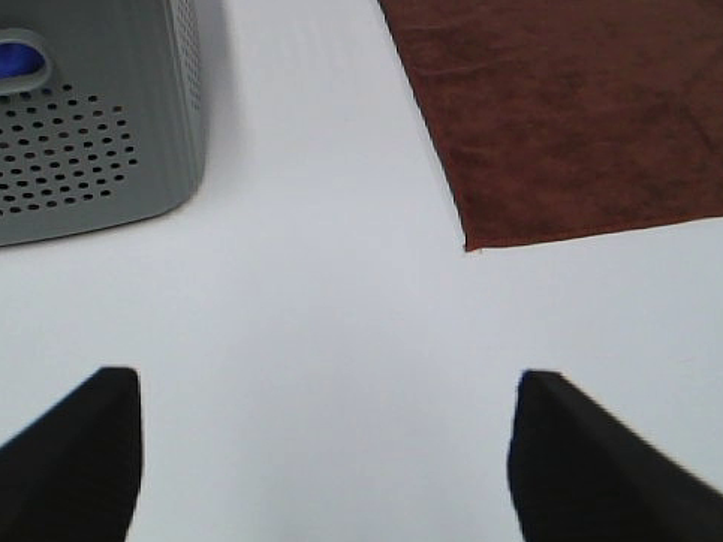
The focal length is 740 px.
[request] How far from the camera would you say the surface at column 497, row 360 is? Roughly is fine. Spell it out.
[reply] four hundred seventeen millimetres
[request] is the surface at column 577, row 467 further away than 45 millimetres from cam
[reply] yes
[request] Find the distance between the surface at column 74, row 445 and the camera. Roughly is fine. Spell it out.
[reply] ninety millimetres
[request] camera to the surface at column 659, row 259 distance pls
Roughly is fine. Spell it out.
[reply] four hundred sixty-three millimetres
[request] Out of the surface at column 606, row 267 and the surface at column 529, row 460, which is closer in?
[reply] the surface at column 529, row 460
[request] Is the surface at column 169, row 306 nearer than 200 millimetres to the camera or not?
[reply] no
